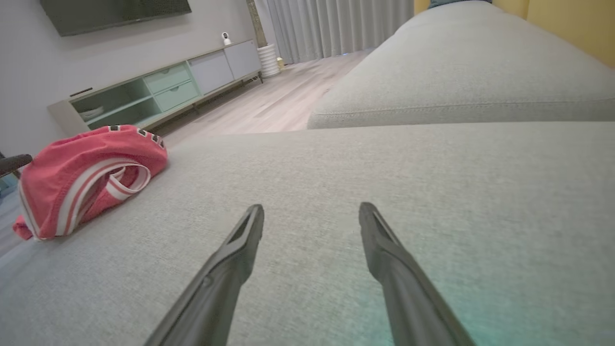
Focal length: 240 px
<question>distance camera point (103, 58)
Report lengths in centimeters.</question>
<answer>182.7</answer>
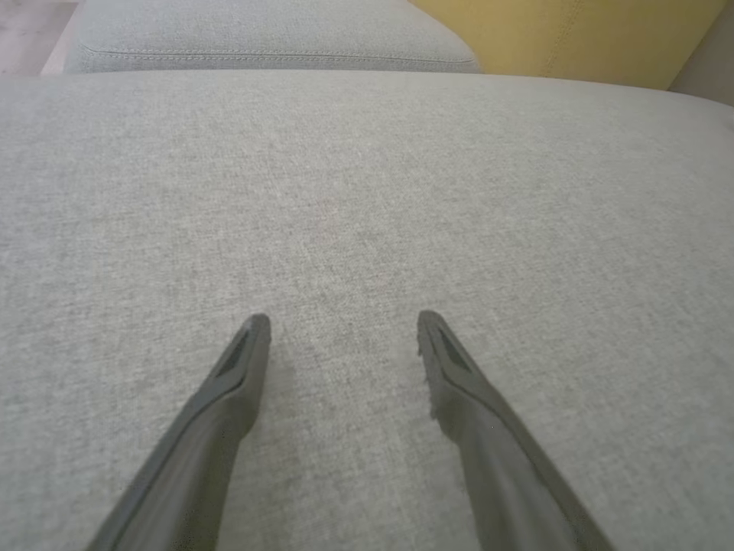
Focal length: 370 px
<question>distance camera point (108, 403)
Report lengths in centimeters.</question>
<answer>8.7</answer>
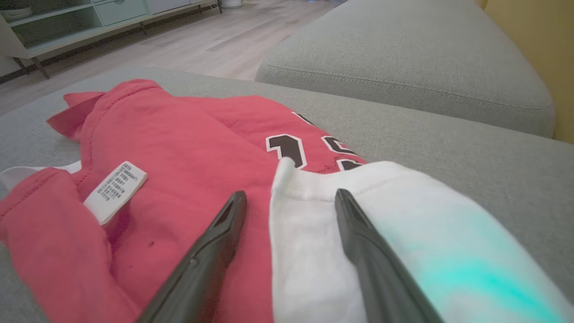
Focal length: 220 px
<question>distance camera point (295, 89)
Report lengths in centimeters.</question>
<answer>29.3</answer>
